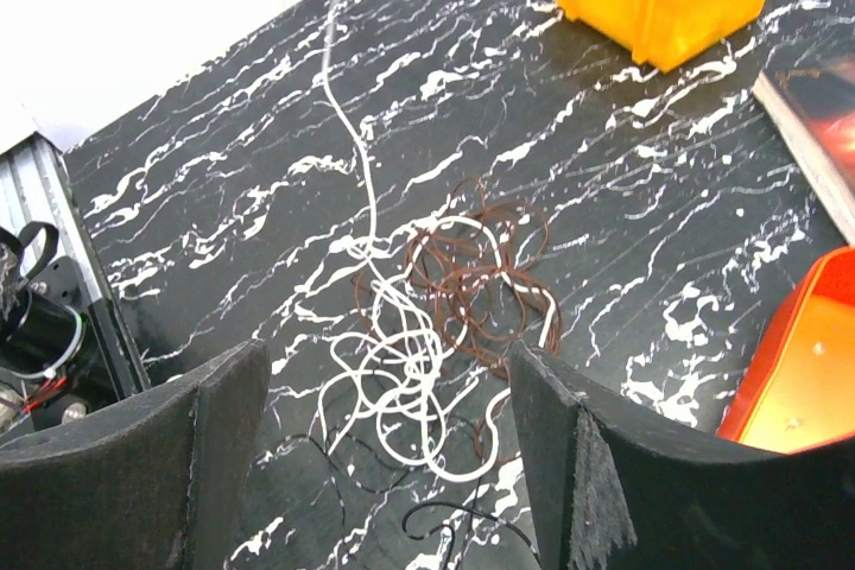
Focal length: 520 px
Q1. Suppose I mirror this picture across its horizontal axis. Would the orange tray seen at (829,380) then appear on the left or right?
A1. Right

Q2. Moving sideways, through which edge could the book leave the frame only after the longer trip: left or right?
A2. Left

